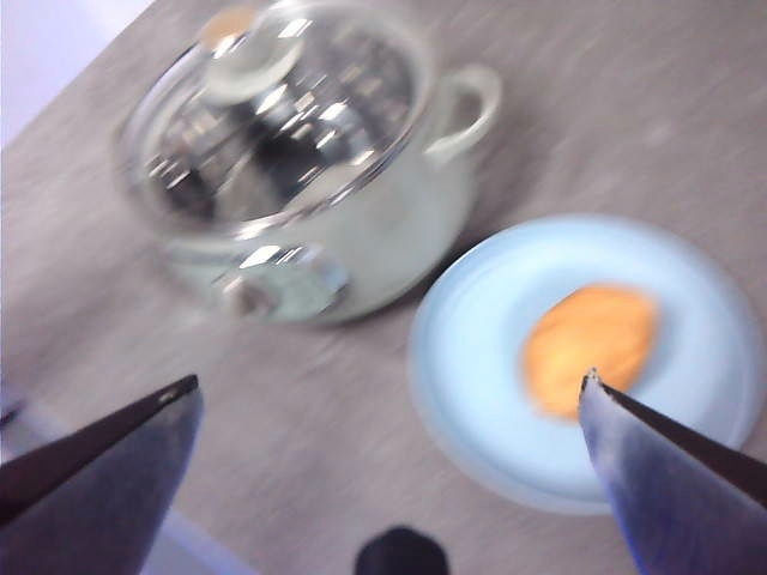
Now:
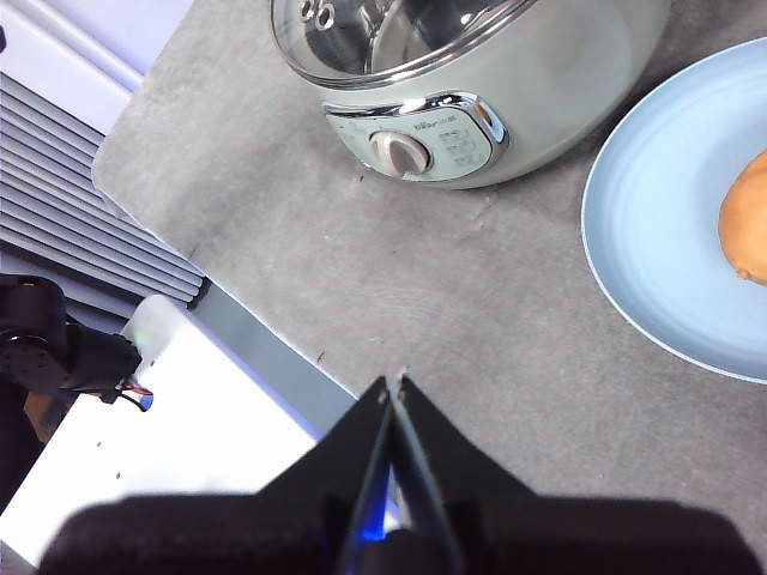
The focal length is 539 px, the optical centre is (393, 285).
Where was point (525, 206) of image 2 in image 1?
[365, 342]
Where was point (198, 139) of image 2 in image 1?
[21, 258]
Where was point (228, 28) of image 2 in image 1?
[67, 146]
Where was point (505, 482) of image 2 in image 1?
on the gripper
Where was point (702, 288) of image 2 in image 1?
[513, 419]
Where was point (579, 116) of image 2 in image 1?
[408, 269]
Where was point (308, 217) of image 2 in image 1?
[146, 347]
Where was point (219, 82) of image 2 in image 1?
[52, 199]
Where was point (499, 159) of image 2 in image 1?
[338, 304]
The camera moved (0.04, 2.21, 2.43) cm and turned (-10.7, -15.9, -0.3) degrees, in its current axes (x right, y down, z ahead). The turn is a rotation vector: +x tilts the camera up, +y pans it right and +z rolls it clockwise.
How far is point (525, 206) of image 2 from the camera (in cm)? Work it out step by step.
In image 1: (365, 342)
Lens distortion: small
With the camera's turn undone = (365, 342) rotated by (10.7, 15.9, 0.3) degrees = (517, 241)
Shift in y = 241 - 206 = 35 px
Pixels from centre = 241 - 285 = -44 px
Depth = (focal length · move down - pixels from centre · move ahead) / shift = (539 · 2.21 - (-44) · 2.43) / 35 = (1191.19 - (-106.92)) / 35 = 1298.11 / 35 = 37.1 cm
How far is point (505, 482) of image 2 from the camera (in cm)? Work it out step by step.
In image 1: it moves with the camera, so can't triangulate
Depth ≈ 8.4 cm
